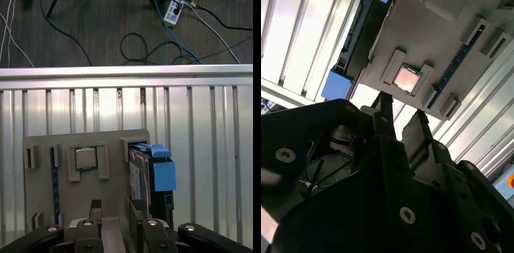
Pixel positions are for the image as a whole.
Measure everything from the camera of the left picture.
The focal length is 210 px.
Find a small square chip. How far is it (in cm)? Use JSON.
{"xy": [84, 156], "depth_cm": 33.4}
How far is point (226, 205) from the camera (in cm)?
35.7
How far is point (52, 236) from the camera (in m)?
0.103
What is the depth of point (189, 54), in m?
1.215
